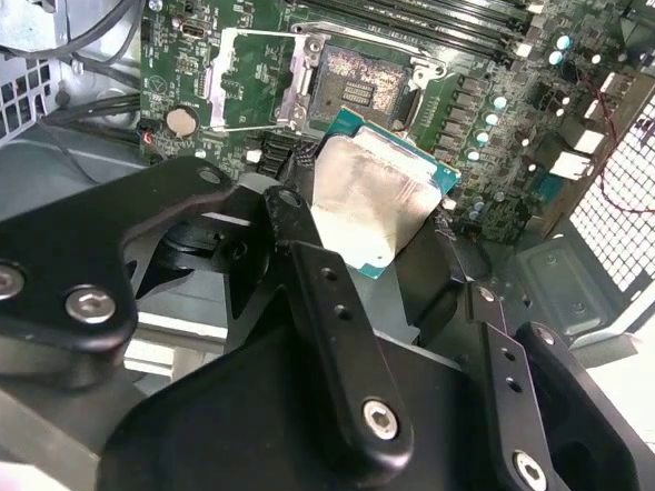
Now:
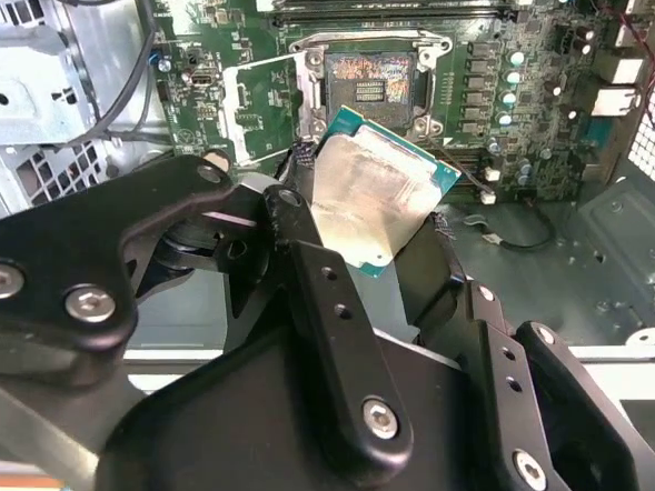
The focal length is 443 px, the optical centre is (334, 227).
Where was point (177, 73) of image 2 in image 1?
[167, 16]
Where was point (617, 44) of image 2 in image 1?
[586, 116]
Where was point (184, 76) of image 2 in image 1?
[174, 21]
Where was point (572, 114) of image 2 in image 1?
[531, 167]
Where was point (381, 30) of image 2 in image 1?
[385, 38]
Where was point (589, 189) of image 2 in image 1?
[527, 238]
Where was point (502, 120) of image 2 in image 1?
[470, 155]
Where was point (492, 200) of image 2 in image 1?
hidden
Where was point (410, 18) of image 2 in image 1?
[415, 35]
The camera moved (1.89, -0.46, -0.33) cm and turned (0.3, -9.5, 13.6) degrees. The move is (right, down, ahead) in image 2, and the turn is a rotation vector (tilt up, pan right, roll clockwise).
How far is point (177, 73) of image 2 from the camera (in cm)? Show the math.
Match in image 1: (167, 16)
Lens distortion: small
Without the rotation = (167, 16) rotated by (-0.3, 9.5, -13.6) degrees = (205, 64)
Disparity in x = 205 - 177 = 28 px
Pixels from centre = 205 - 334 = -129 px
Depth = (focal length * move right - pixels from centre * move ahead) / disparity = (443 * 1.89 - (-129) * (-0.33)) / 28 = (837.27 - 42.57) / 28 = 794.7 / 28 = 28.4 cm
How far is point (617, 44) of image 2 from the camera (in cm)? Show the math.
Match in image 1: (586, 116)
Lens distortion: small
Without the rotation = (586, 116) rotated by (-0.3, 9.5, -13.6) degrees = (654, 34)
Disparity in x = 654 - 617 = 37 px
Pixels from centre = 654 - 334 = 320 px
Depth = (focal length * move right - pixels from centre * move ahead) / disparity = (443 * 1.89 - 320 * (-0.33)) / 37 = (837.27 - (-105.6)) / 37 = 942.87 / 37 = 25.5 cm
